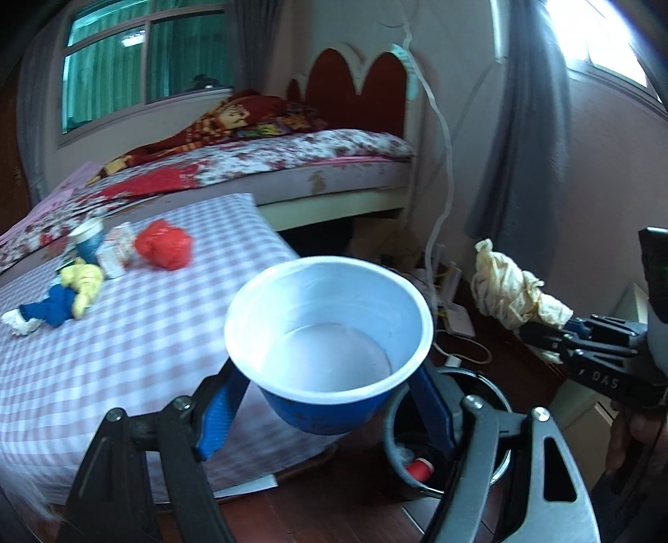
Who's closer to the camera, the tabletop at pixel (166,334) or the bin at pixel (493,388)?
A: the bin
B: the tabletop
B
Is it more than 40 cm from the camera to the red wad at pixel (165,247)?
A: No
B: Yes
A
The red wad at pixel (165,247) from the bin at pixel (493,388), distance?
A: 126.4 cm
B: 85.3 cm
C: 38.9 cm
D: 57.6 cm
D
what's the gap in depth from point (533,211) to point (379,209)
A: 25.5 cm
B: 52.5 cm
B
